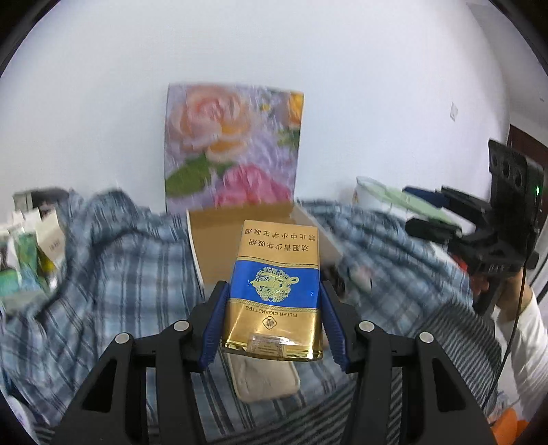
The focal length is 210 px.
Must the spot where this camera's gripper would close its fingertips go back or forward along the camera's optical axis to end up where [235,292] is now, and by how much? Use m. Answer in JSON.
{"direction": "back", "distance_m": 0.023}

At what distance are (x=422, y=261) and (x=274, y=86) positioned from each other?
53.2 cm

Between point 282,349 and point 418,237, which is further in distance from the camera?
point 418,237

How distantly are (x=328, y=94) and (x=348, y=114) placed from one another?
0.308 feet

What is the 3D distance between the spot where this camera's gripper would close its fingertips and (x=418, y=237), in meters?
0.122

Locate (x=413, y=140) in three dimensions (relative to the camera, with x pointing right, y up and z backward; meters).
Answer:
(0.571, 0.371, -0.662)

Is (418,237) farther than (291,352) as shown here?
Yes

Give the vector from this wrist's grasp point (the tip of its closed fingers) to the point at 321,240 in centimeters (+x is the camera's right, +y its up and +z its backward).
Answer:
(9.1, 1.7, -26.8)

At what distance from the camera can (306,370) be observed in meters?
0.207

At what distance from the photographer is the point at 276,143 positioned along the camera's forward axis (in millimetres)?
434

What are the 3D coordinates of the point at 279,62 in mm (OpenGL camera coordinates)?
(13, 390, -371)

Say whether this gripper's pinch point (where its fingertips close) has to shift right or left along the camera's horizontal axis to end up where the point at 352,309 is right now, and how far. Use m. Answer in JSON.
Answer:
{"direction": "right", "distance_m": 0.038}

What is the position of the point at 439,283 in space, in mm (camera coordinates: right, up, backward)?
(366, -116, -348)

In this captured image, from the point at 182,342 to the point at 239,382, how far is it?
0.159 meters

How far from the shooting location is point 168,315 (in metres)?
0.241

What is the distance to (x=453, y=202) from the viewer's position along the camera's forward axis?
6.86 inches

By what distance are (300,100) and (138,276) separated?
0.474 metres

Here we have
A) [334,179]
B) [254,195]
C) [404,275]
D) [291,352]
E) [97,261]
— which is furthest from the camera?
[334,179]

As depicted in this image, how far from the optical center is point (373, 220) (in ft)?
1.761

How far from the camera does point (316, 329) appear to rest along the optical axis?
9.8 cm

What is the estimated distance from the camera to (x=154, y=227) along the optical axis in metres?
0.354

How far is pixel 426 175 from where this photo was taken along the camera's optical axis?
2.710 ft

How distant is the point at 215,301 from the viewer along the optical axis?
9.6 cm

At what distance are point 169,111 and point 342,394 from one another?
0.539m

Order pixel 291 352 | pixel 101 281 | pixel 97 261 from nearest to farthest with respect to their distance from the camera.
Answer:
pixel 291 352 → pixel 101 281 → pixel 97 261

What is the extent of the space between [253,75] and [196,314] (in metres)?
0.478

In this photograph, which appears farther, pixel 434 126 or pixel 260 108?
pixel 434 126
